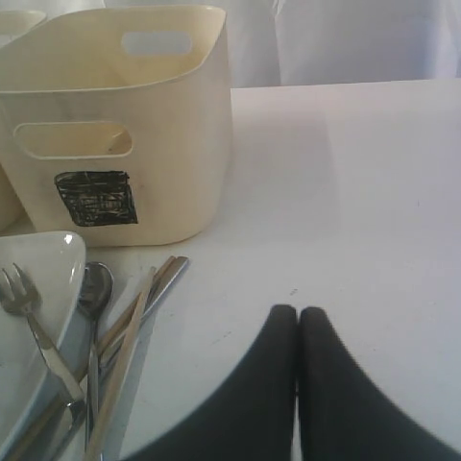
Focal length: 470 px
Query: Which way should the end effector shift to line up with the spoon, left or right?
a) right b) left
Result: b)
Query: How much do the fingers need to go left or right to get in line with the large square white plate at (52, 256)?
a) left by 0.178m b) right by 0.178m
Result: a)
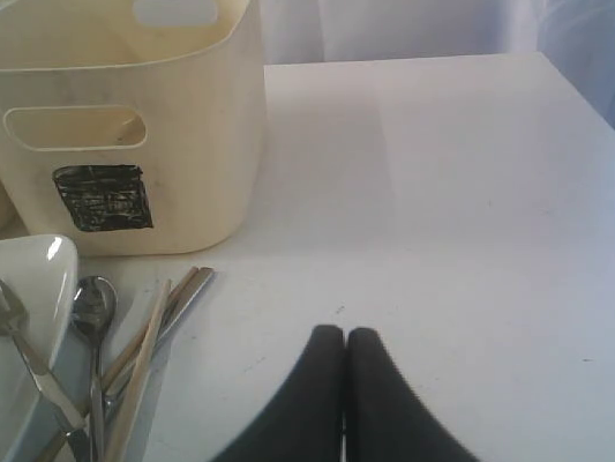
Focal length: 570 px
Query: Which way should the end effector shift to line up with the large square white plate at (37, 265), left or right?
a) right b) left
Result: b)
Query: How much do the fingers need to go left or right to get in line with the spoon?
a) left by 0.147m b) right by 0.147m
Result: a)
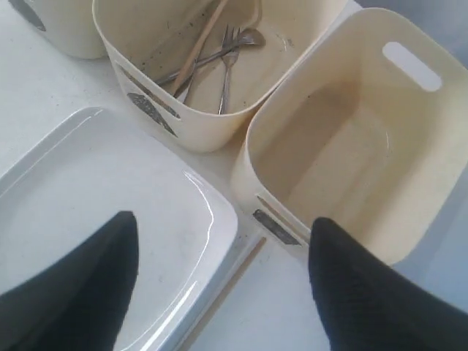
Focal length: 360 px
Query: Which way should the end effector shift to line up with the spoon at (251, 36), left or right?
a) right b) left
Result: a)
